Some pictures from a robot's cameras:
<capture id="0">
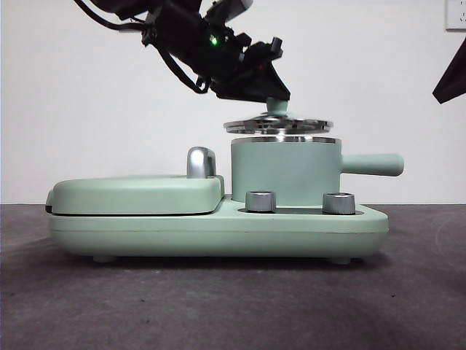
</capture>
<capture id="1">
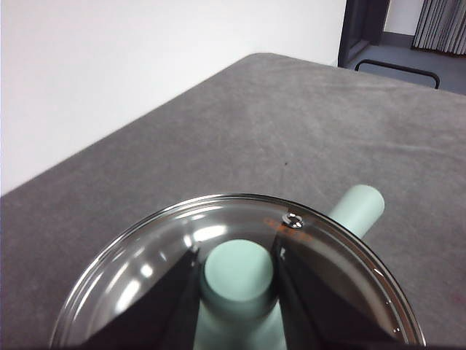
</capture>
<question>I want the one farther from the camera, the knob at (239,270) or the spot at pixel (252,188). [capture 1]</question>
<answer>spot at pixel (252,188)</answer>
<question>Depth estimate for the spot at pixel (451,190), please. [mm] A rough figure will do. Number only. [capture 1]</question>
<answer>441</answer>
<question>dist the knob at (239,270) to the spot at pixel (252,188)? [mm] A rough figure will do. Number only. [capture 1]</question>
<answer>333</answer>
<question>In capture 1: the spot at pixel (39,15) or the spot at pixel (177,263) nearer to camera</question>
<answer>spot at pixel (177,263)</answer>
